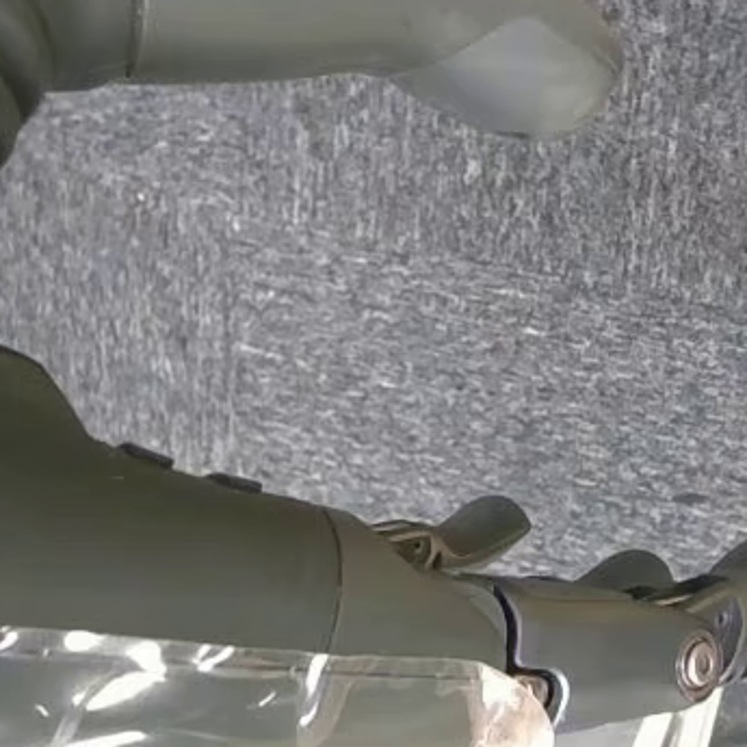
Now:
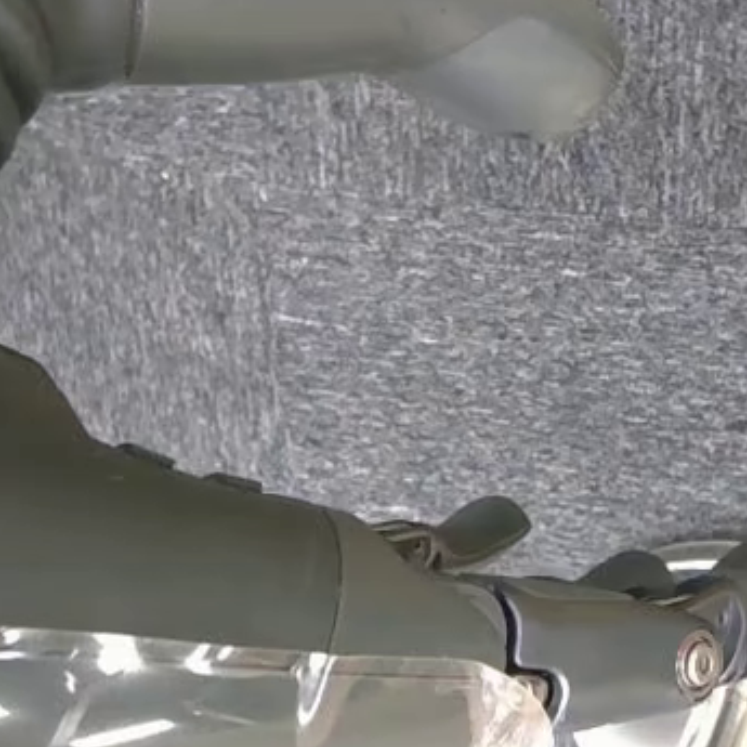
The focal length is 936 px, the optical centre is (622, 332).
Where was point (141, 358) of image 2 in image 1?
[100, 374]
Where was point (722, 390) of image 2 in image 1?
[672, 461]
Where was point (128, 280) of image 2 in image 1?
[95, 296]
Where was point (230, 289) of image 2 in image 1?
[195, 314]
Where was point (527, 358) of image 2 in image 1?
[482, 411]
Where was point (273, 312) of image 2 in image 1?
[236, 342]
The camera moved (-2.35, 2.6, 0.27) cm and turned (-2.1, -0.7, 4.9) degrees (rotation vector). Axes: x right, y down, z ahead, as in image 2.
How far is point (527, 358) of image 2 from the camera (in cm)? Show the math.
In image 1: (482, 411)
Lens distortion: small
Corrected for the turn = (482, 411) rotated by (2.1, 0.7, -4.9) degrees = (500, 388)
Shift in y = 388 - 358 = 30 px
Pixels from centre = 388 - 332 = 56 px
Depth = (focal length × move down - pixels from centre × move ahead) / shift = (936 × 2.6 - 56 × 0.27) / 30 = (2433.6 - 15.12) / 30 = 2418.48 / 30 = 80.6 cm
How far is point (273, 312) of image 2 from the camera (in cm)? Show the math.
In image 1: (236, 342)
Lens distortion: small
Corrected for the turn = (236, 342) rotated by (2.1, 0.7, -4.9) degrees = (250, 340)
Shift in y = 340 - 312 = 28 px
Pixels from centre = 340 - 332 = 8 px
Depth = (focal length × move down - pixels from centre × move ahead) / shift = (936 × 2.6 - 8 × 0.27) / 28 = (2433.6 - 2.16) / 28 = 2431.44 / 28 = 86.8 cm
